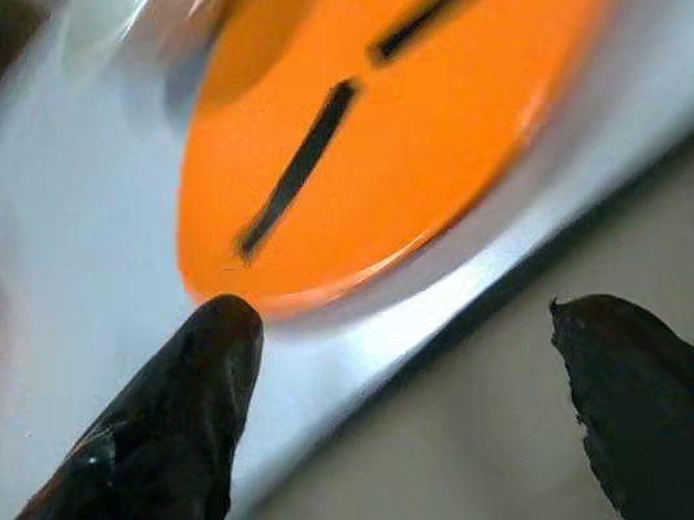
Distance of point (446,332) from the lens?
15.1 cm
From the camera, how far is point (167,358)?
7.7 cm
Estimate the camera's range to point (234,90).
26.9 cm
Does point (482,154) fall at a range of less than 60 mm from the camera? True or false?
False
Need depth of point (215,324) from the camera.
8.7 cm
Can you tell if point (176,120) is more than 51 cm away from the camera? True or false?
False
